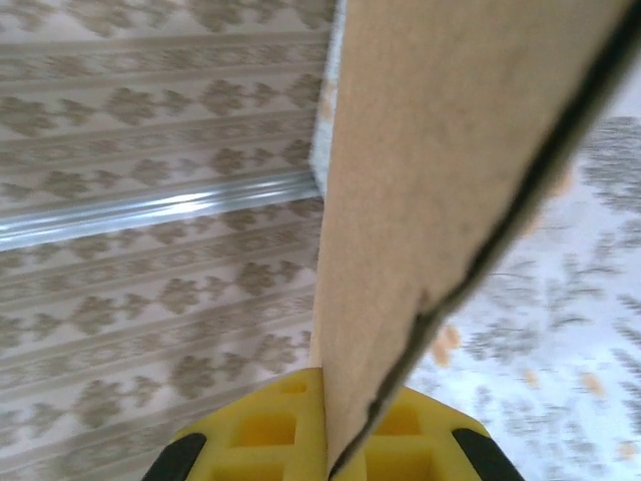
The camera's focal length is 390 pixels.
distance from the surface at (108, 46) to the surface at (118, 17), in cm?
4.1 cm
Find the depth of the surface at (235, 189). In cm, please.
77.7 cm
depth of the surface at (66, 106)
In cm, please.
53.3 cm
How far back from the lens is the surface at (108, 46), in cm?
48.6 cm
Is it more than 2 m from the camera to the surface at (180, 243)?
No
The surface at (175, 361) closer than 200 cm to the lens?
Yes
